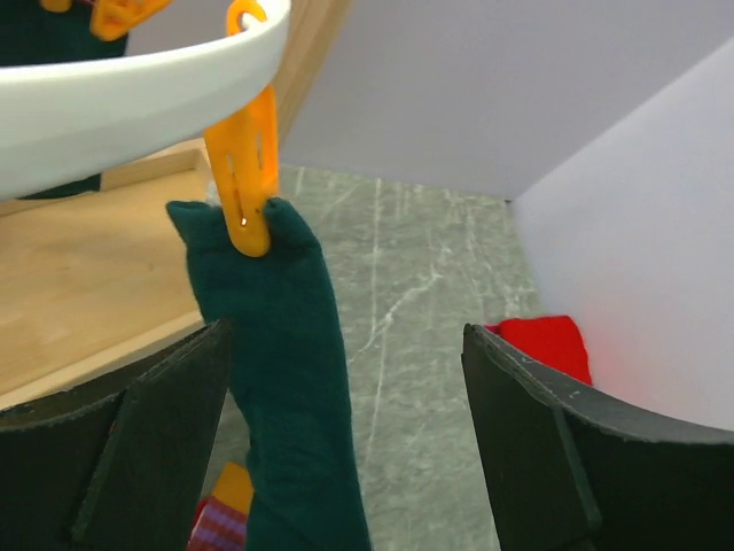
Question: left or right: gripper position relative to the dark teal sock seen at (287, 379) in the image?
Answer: right

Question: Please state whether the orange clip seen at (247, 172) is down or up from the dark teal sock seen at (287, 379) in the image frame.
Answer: up

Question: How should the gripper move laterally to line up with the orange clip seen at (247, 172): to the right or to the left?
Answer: left

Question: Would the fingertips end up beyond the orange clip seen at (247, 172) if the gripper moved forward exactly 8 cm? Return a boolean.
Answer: true

